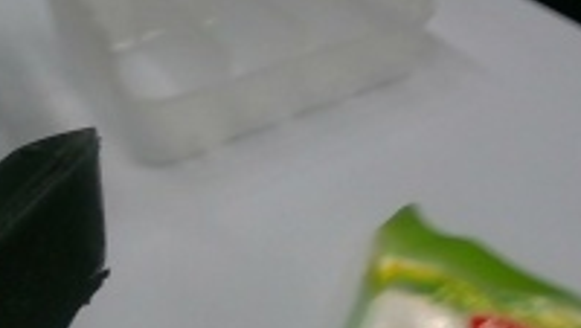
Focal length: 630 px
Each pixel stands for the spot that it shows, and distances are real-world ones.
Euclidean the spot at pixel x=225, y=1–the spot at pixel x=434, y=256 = 22.6cm
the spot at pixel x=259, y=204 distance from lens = 34.0cm
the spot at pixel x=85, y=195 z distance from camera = 7.8cm
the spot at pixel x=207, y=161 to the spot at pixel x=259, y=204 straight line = 4.5cm
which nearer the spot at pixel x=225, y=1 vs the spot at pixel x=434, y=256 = The spot at pixel x=434, y=256
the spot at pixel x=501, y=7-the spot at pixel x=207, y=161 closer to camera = The spot at pixel x=207, y=161
